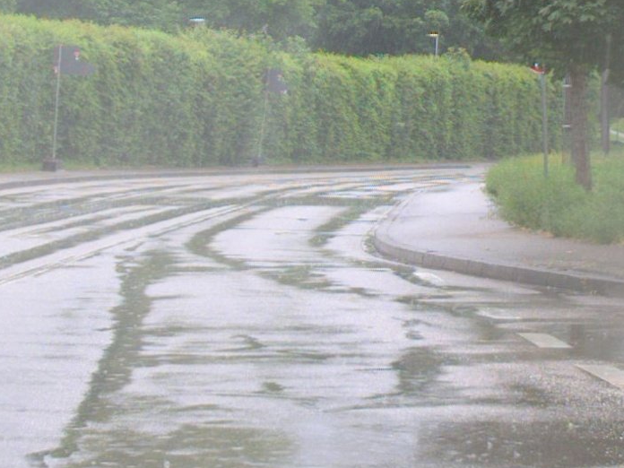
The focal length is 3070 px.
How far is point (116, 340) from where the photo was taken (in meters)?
20.5

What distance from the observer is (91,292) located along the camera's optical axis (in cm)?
2589

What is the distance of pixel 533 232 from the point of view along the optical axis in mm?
36869

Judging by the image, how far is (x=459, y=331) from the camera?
22.0 metres

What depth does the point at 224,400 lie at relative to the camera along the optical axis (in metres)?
16.4

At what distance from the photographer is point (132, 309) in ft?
77.4

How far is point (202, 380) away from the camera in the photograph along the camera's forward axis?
17329 millimetres

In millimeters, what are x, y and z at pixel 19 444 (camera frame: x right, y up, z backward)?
(-1348, -960, -14200)

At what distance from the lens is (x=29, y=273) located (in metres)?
28.6

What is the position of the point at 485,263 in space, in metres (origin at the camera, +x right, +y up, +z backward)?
(1.81, -0.31, -32.15)

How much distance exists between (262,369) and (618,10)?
1904 centimetres

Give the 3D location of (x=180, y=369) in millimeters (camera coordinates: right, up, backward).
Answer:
(-778, -800, -18260)

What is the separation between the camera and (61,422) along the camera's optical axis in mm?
15157
